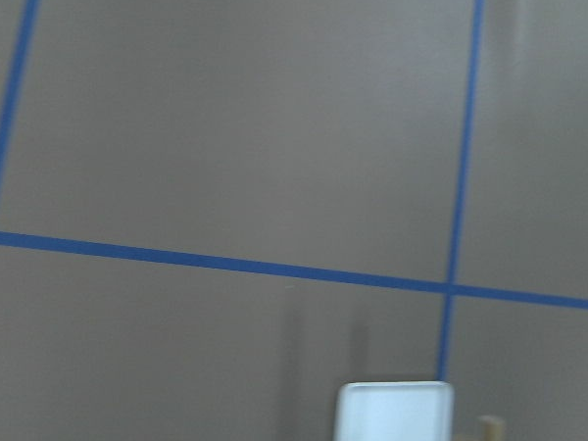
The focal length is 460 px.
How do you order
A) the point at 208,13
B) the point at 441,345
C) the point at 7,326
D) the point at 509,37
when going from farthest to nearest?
1. the point at 509,37
2. the point at 441,345
3. the point at 208,13
4. the point at 7,326

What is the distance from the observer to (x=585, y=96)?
48.2 cm

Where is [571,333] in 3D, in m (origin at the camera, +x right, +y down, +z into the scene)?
(0.281, 0.115, 0.461)

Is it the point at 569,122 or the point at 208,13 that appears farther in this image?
the point at 569,122

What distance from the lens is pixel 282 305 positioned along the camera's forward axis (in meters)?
0.393

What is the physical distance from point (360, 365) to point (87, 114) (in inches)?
12.32

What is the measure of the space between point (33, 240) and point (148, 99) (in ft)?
0.470

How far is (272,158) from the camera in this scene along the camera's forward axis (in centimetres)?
39.9

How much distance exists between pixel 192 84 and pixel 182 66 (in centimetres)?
1.8

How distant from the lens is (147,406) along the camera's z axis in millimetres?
364

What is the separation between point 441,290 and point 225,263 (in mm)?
203

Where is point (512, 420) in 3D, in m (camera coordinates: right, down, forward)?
(0.210, 0.193, 0.439)

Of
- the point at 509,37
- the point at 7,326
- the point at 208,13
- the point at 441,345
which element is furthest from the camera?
the point at 509,37

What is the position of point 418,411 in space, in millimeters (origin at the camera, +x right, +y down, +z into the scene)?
(113, 172, 412)

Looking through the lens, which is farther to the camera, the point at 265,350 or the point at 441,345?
the point at 441,345

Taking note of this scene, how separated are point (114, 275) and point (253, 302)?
11.4 cm

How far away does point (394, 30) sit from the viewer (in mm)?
434

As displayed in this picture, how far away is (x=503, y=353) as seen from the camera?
1.447ft

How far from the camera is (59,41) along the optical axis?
0.364 meters

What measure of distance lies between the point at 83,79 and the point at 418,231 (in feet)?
1.044

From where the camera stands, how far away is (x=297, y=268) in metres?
0.398

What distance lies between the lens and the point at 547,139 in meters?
0.468

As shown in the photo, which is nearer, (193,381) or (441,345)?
(193,381)
